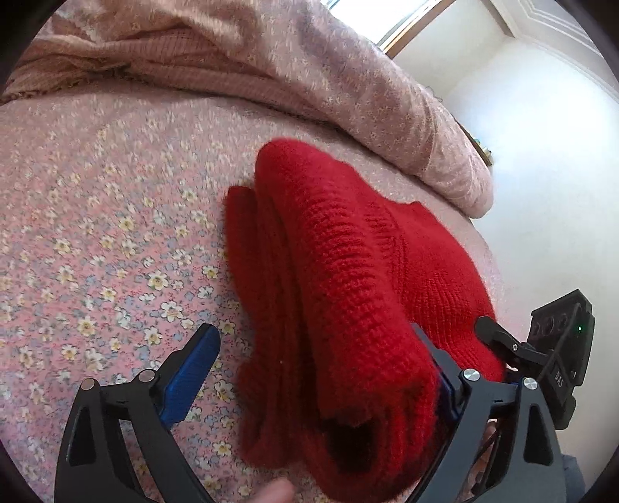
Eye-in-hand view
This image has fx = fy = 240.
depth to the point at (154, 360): 0.092 m.
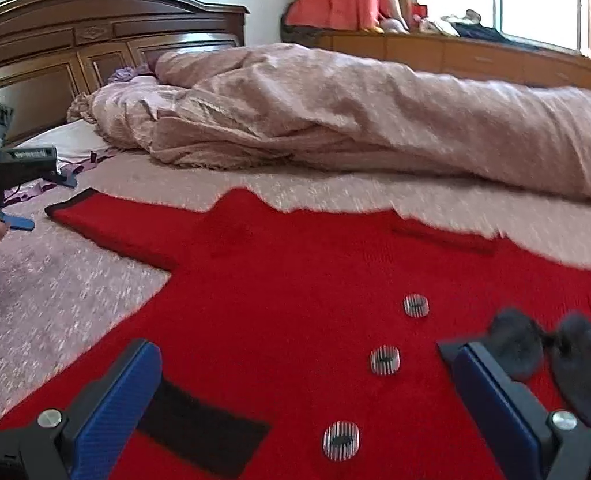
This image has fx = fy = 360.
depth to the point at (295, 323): 0.276 m.
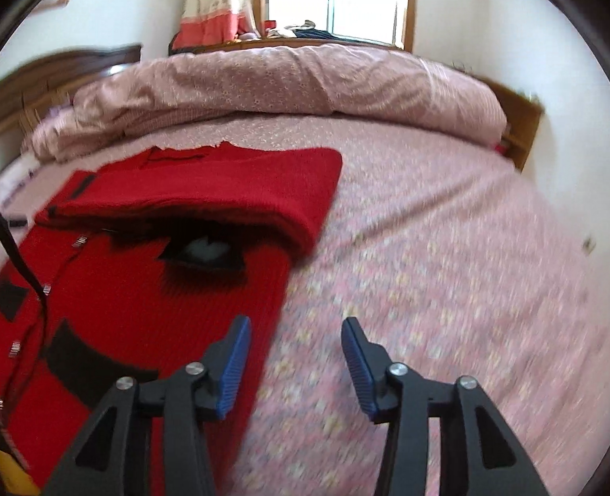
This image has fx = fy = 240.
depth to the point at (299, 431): 0.099 m.
